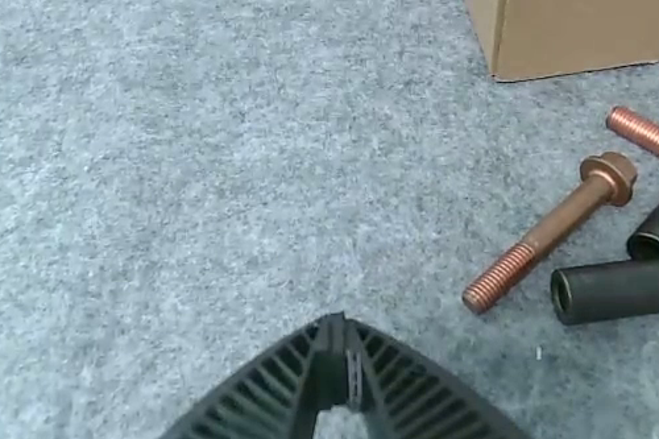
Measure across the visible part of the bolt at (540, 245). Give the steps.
True span ≈ 7.5 cm
Endpoints: (474, 312), (627, 159)
Span in the image = √((627 - 474)² + (312 - 159)²) = 216 px
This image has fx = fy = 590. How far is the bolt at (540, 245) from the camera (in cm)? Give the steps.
Depth = focal length × true span / span in the image = 590 × 7.5 / 216 = 20.5 cm
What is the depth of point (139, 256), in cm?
21.0
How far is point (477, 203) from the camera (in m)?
0.215
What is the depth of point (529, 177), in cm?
22.0
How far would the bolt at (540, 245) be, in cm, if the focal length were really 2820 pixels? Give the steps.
Depth = focal length × true span / span in the image = 2820 × 7.5 / 216 = 97.9 cm
